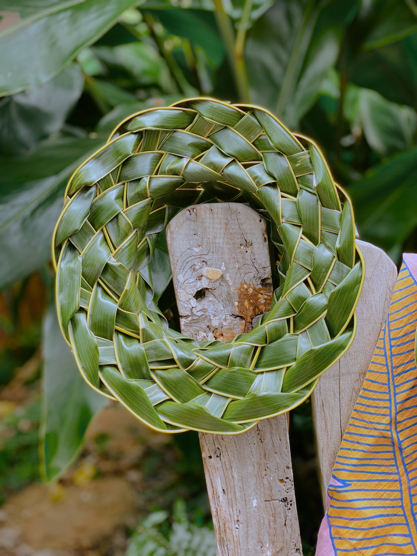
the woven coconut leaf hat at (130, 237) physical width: 33cm
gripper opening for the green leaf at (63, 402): 11cm
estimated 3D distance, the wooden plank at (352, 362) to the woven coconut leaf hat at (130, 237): 28cm
